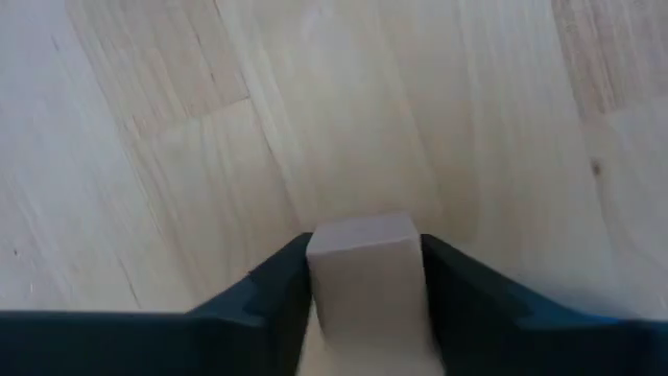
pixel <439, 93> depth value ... 0.113m
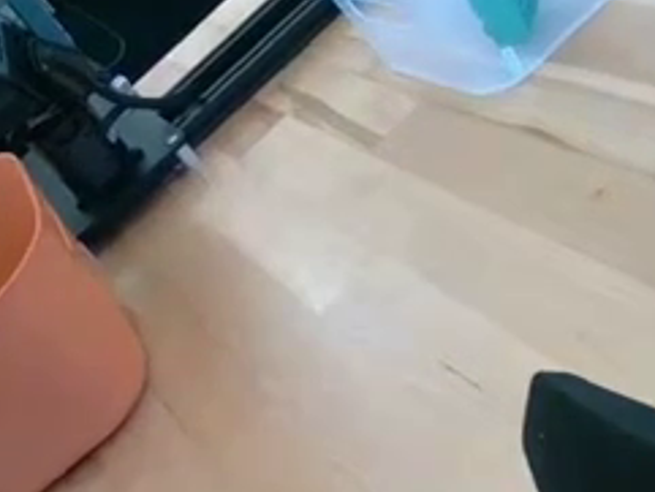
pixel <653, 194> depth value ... 0.407m
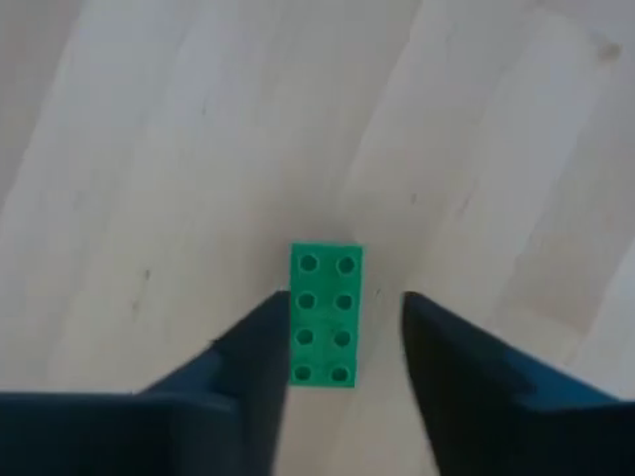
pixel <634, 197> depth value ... 0.227m
